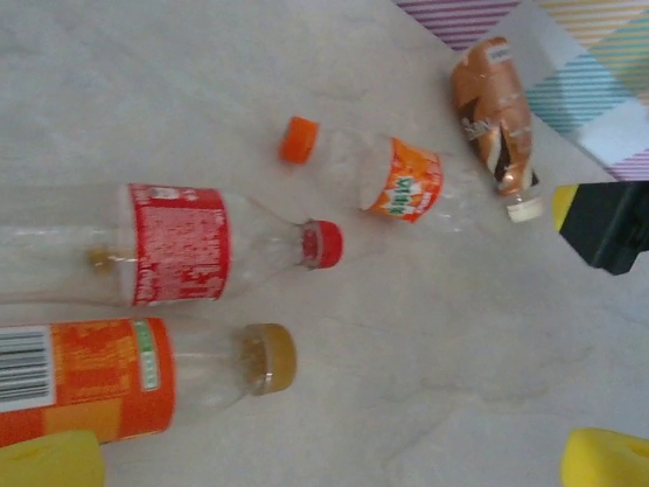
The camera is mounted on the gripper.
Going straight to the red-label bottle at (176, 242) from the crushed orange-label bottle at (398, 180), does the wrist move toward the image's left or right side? Left
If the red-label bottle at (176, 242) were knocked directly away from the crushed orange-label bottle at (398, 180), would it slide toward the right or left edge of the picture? Left
